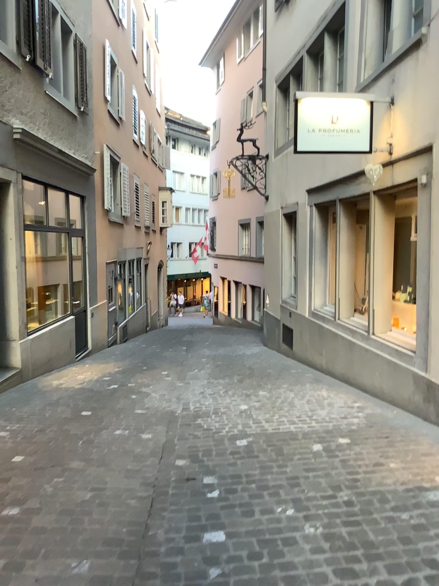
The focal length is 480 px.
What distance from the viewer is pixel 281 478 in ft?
10.5

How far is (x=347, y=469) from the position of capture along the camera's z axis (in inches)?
131

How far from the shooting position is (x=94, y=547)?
2.38 metres

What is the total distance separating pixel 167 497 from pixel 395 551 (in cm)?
134

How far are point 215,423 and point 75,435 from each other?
125 cm

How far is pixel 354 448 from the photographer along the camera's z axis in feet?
12.2

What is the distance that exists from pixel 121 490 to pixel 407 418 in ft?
9.06

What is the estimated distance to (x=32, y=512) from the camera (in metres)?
2.70

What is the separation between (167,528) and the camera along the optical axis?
8.49 ft

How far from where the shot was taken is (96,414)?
4.75 meters

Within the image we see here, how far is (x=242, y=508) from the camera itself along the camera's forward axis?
2801 millimetres

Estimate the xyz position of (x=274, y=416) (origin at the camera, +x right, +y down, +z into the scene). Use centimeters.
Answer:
(54, 126, 468)

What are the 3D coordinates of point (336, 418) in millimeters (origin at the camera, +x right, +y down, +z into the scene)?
(1107, 1244, 4559)

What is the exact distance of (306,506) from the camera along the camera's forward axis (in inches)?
110

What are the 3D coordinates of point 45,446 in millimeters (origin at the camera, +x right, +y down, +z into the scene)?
(-1352, 1249, 3789)
